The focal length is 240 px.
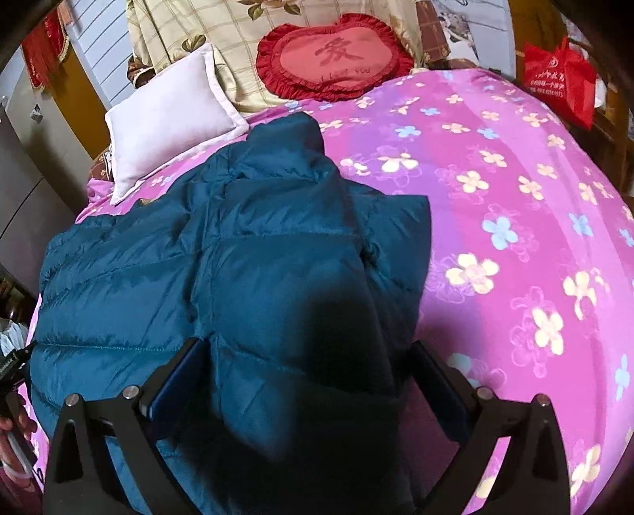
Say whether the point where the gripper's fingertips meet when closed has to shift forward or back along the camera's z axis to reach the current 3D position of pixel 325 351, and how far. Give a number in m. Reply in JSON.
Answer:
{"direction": "back", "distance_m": 0.034}

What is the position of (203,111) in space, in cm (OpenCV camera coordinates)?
(-25.5, -39.6, 46.8)

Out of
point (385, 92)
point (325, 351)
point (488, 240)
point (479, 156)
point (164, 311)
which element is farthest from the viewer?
point (385, 92)

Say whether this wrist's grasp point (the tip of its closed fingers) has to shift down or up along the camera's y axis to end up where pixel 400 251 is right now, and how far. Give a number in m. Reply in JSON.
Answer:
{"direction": "up", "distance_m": 0.047}

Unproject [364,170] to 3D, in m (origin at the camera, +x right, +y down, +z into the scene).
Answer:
(0.065, -0.113, 0.250)

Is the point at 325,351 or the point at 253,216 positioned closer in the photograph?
the point at 325,351

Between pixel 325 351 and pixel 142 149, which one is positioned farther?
pixel 142 149

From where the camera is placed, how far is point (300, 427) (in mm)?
81

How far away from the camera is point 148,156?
474 millimetres

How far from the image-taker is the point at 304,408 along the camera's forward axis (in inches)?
3.37

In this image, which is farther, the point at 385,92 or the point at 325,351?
the point at 385,92

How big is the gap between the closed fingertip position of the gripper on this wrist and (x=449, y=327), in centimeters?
9.3

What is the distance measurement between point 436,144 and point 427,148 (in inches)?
0.85

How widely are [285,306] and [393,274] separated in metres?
0.063

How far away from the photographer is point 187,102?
45.6 cm

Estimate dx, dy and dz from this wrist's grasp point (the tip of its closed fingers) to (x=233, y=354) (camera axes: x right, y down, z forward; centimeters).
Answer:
(-3.6, 0.4, -2.2)

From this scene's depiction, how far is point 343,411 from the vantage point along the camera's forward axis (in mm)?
84

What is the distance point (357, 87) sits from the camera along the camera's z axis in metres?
0.495

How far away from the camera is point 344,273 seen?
103mm

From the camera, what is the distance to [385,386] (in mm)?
90

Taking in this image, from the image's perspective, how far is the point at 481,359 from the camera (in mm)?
117

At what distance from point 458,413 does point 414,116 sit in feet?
1.361

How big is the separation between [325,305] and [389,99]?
1.688ft

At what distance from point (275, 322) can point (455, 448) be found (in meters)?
0.128

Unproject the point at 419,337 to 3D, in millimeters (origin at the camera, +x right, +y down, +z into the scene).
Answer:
(73, 43, 140)

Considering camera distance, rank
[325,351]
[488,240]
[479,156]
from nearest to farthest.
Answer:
[325,351] < [488,240] < [479,156]

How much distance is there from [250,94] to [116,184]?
47.5 cm
